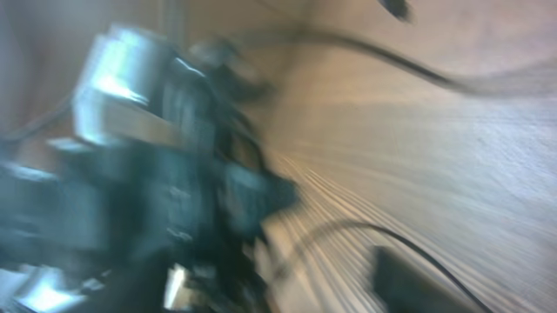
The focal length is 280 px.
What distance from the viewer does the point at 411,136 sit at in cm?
29.6

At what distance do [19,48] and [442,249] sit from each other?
1015 mm

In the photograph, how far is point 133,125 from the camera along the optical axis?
0.474 feet

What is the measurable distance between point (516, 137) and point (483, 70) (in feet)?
0.242

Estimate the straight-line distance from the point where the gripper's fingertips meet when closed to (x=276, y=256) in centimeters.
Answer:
42.9

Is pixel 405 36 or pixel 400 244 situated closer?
pixel 400 244

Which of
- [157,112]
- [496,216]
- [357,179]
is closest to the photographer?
[157,112]

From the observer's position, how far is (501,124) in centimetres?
21.5

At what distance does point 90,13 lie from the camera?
744mm

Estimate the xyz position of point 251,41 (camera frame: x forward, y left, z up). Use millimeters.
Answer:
(829, 69, 338)

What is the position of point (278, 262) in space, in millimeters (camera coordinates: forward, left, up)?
(485, -5, -183)

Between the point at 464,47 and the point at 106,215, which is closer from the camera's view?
the point at 106,215

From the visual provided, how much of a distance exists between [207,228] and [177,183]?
26 millimetres

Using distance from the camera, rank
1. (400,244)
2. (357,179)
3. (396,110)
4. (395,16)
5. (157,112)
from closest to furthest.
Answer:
(157,112) < (400,244) < (396,110) < (357,179) < (395,16)

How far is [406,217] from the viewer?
0.270m

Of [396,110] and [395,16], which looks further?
[395,16]

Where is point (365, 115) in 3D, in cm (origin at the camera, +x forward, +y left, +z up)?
(38.8, -12.3, 5.6)

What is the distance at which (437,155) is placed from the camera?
26.0 centimetres

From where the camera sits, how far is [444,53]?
11.47 inches

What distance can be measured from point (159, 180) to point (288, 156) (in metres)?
0.472

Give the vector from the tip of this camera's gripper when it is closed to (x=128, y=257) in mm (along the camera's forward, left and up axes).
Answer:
(35, 68, -12)

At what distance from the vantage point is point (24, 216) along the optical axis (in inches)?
5.31

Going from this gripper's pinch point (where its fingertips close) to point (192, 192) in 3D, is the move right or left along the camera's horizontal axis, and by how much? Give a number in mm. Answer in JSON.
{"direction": "left", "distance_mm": 39}

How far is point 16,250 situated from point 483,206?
0.290m

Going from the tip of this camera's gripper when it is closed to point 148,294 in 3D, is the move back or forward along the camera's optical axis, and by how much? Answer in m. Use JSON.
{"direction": "back", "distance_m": 0.023}

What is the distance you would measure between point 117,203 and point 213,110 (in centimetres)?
6.3

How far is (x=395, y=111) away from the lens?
33.2 centimetres
